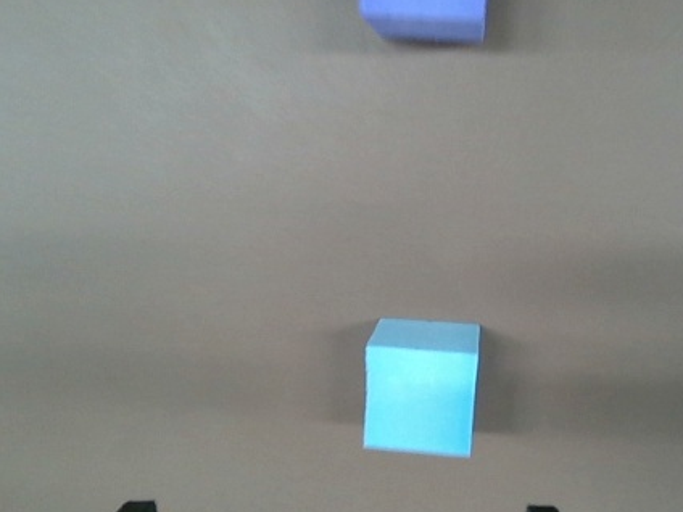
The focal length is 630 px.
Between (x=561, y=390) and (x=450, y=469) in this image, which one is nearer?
(x=561, y=390)

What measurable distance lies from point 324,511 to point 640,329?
9.56 inches

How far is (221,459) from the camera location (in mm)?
436

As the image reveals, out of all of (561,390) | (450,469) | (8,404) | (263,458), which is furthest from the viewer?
(8,404)

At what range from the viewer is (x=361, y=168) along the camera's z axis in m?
0.382

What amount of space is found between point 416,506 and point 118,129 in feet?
1.032

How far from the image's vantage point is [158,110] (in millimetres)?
403

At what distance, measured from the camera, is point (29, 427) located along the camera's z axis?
18.27 inches

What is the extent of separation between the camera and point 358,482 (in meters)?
0.417

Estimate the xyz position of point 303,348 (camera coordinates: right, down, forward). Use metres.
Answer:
(-0.024, 0.061, 0.409)

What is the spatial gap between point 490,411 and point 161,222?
0.244 meters

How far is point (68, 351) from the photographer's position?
44.7 centimetres

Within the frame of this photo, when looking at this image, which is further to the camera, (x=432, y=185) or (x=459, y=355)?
(x=432, y=185)

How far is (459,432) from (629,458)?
13.4cm

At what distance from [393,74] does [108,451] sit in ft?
1.076

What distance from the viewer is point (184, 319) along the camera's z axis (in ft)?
1.389

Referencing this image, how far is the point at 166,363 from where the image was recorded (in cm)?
43.2

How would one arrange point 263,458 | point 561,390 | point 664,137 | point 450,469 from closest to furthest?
point 664,137, point 561,390, point 450,469, point 263,458

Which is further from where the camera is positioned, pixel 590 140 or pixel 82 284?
pixel 82 284

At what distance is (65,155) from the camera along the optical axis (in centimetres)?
42.2

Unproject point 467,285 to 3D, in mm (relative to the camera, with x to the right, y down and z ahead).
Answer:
(78, 19, 379)

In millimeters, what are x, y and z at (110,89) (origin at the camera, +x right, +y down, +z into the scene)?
(-144, -104, 407)

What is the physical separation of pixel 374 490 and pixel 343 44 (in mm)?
287
